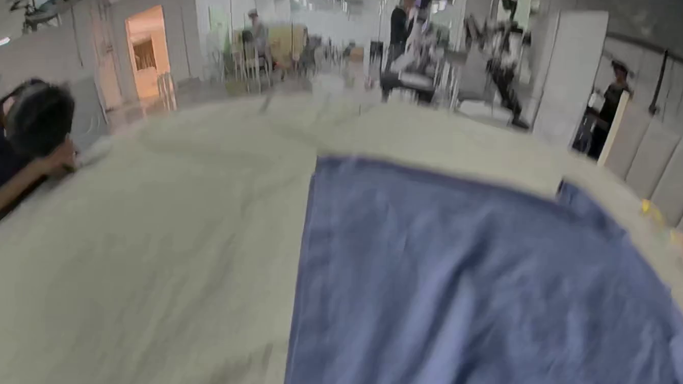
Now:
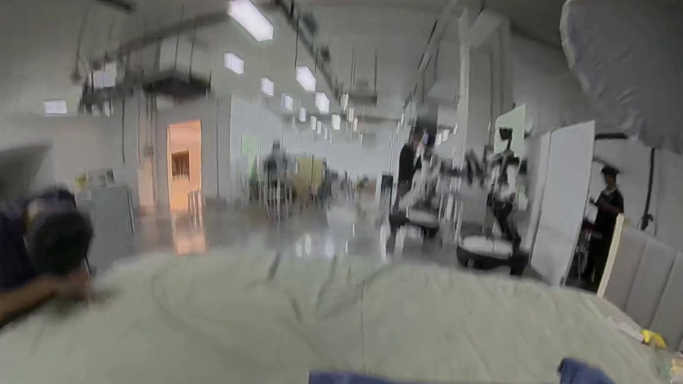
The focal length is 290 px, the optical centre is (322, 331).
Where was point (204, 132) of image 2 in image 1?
[166, 16]
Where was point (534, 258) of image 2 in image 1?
[535, 132]
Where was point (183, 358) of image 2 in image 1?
[186, 171]
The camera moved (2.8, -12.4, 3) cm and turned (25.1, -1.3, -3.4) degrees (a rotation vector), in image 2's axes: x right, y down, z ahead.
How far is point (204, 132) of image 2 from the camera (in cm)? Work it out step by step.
In image 1: (166, 16)
Lens distortion: too large to triangulate
Depth: about 557.6 cm
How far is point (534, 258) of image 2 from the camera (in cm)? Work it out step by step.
In image 1: (535, 132)
Lens distortion: too large to triangulate
Depth: about 290.6 cm
